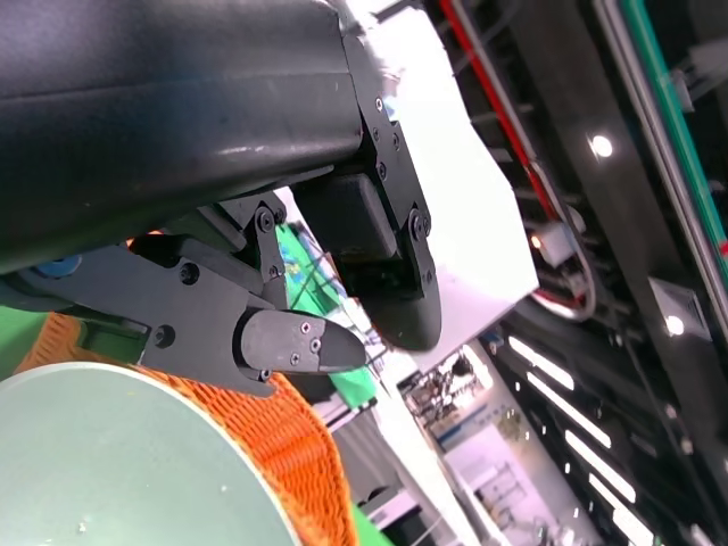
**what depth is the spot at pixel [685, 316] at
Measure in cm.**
Approx. 372 centimetres.

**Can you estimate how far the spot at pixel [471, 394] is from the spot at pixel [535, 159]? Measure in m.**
Approx. 2.58 metres.

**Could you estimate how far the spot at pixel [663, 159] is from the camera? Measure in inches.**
Approx. 105 inches.

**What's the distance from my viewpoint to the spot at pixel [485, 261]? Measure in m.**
Approx. 2.37 metres.

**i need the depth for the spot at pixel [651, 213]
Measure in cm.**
Approx. 332 centimetres.

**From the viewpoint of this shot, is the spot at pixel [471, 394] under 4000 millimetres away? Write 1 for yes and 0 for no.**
0

